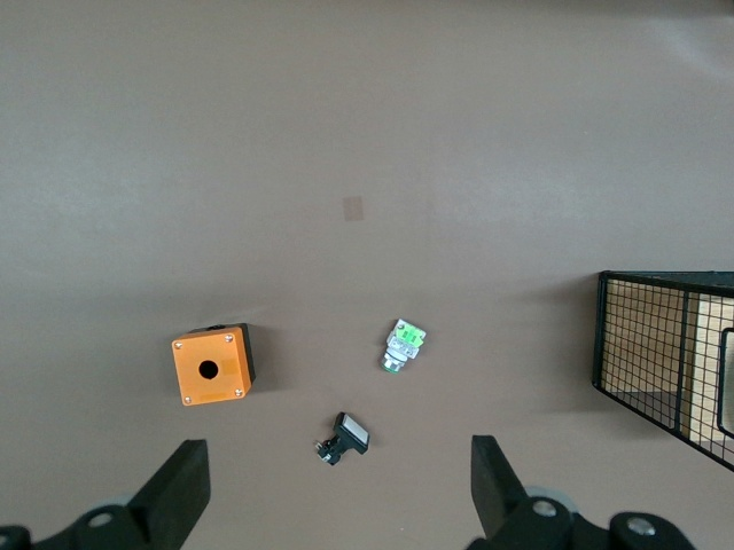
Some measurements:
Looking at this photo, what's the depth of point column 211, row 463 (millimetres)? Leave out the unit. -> 573
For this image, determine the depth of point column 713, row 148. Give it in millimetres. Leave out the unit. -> 569
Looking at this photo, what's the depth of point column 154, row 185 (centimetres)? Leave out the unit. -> 53.5
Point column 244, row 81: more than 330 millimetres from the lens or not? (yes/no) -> Yes.
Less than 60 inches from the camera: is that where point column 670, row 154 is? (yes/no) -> Yes.
